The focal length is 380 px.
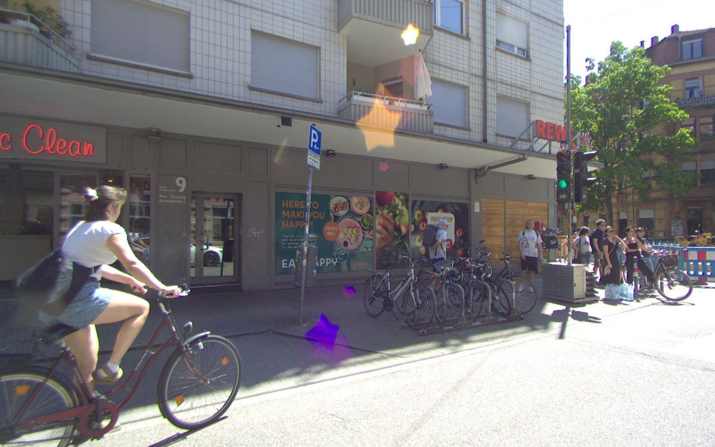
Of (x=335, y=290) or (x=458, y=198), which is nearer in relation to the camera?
(x=335, y=290)

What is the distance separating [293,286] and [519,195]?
891 centimetres

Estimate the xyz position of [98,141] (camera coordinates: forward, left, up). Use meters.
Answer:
(7.58, 5.03, 1.54)

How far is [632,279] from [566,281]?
258 centimetres

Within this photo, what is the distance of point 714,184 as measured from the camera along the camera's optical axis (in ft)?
95.2

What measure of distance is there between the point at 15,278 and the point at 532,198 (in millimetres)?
14621

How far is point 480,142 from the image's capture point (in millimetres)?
12266

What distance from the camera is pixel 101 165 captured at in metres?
7.69

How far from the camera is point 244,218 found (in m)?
9.43

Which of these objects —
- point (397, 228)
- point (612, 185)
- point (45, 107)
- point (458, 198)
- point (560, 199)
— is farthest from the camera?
point (612, 185)

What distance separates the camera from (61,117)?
7.39 m

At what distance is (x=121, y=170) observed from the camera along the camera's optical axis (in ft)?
26.3

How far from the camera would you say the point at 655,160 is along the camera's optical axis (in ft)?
113

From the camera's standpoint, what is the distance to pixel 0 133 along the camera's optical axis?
6900 mm

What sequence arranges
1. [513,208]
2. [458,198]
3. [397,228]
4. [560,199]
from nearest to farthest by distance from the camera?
1. [560,199]
2. [397,228]
3. [458,198]
4. [513,208]

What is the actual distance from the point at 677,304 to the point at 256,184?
9475 mm

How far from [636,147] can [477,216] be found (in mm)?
27559

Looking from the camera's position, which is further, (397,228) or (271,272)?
(397,228)

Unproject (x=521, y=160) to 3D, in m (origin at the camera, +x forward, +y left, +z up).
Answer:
(11.66, -5.03, 1.87)

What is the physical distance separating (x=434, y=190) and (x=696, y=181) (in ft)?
108

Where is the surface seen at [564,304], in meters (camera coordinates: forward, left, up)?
(7.81, -4.26, -1.60)

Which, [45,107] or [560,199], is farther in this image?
[560,199]

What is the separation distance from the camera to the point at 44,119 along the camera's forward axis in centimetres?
715
